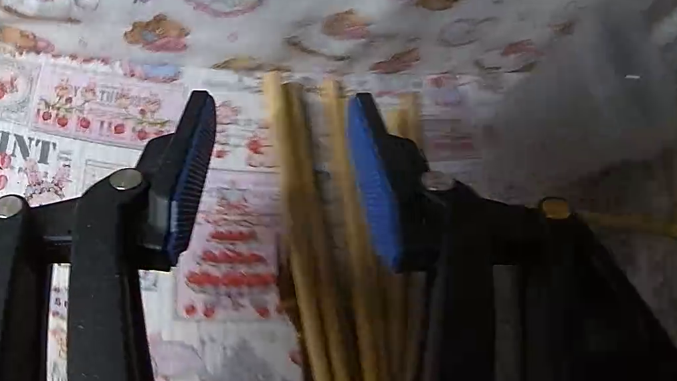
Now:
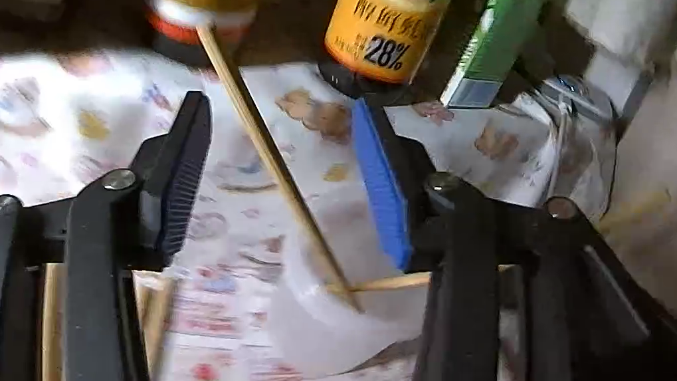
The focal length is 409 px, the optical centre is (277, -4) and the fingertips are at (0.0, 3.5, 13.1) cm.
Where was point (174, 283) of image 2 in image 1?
[412, 96]
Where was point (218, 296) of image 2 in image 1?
[452, 110]
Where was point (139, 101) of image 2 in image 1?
out of view
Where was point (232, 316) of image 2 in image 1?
[467, 132]
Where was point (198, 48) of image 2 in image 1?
out of view
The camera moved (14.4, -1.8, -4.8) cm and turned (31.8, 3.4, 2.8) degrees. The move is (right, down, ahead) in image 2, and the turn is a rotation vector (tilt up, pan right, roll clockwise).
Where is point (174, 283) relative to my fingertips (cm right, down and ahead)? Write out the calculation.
In image 1: (412, 96)
Lens distortion: too large to triangulate
Depth: about 21.9 cm
Right of the camera: about -6.9 cm
Down from the camera: about 19.2 cm
Offset = (right, down, depth) - fingertips = (-6.9, 19.2, 21.9) - (0.0, 3.5, 13.1) = (-6.9, 15.7, 8.8) cm
Would the fingertips close on that exact spot? no
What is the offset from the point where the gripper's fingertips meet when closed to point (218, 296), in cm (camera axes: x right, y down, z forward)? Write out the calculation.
In image 1: (452, 110)
Lens distortion: too large to triangulate
Depth: about 21.8 cm
Right of the camera: about -4.0 cm
Down from the camera: about 20.1 cm
Offset = (right, down, depth) - fingertips = (-4.0, 20.1, 21.8) - (0.0, 3.5, 13.1) = (-4.0, 16.6, 8.7) cm
Would the fingertips close on that exact spot? no
